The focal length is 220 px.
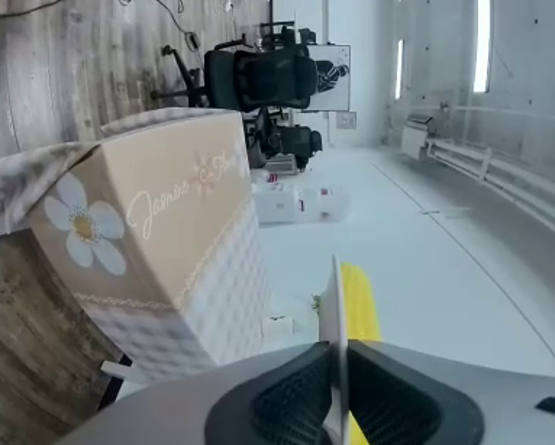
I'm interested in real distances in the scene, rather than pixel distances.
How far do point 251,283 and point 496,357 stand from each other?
3.790 feet

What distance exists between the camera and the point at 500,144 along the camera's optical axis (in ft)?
6.291

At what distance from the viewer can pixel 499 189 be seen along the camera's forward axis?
1.385 meters

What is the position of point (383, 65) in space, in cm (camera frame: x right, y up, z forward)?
(226.2, 374.3, 411.9)

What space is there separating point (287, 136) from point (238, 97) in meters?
1.386

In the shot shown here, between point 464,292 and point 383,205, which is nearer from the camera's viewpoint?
point 464,292

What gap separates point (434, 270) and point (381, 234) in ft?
1.798

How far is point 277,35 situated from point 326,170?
3476 mm

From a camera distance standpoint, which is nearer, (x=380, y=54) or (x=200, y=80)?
(x=200, y=80)

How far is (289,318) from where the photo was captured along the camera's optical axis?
869 mm

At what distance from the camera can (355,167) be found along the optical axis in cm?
358.0

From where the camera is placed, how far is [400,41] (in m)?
3.281

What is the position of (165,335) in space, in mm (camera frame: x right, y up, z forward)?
(-240, -227, 418)

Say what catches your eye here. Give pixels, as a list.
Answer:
- corn (360, 308)
- plate (336, 350)

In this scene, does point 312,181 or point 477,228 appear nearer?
point 477,228

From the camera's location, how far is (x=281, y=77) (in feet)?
5.274

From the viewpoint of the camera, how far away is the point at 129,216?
0.943 ft

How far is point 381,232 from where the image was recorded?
164.5 centimetres
